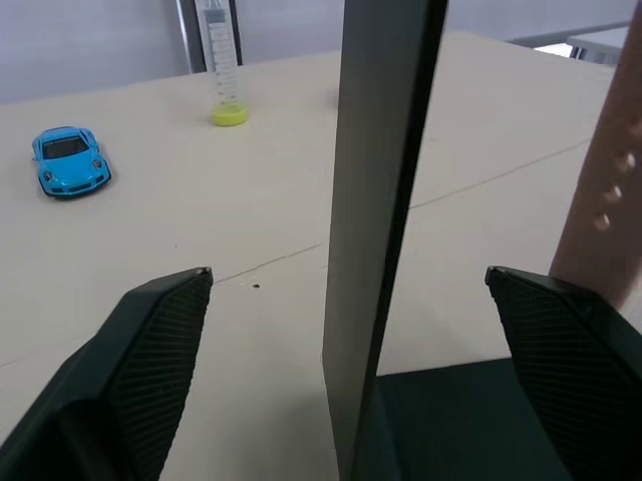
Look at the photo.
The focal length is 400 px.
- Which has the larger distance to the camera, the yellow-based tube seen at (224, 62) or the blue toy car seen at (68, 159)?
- the yellow-based tube
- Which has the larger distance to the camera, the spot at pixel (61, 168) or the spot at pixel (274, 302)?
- the spot at pixel (61, 168)
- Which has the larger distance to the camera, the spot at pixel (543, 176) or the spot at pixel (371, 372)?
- the spot at pixel (543, 176)
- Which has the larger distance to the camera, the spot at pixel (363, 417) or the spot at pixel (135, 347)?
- the spot at pixel (363, 417)
